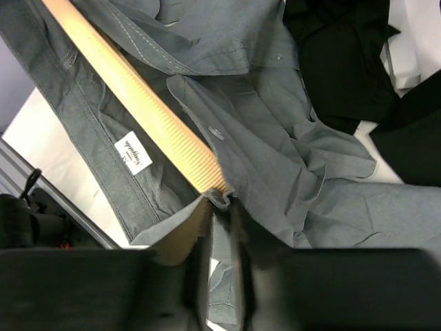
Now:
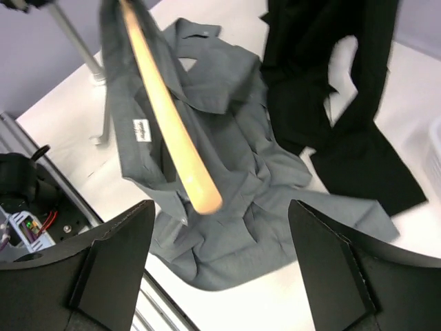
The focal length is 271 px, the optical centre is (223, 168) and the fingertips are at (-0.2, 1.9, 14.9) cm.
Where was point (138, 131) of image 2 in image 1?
[128, 157]
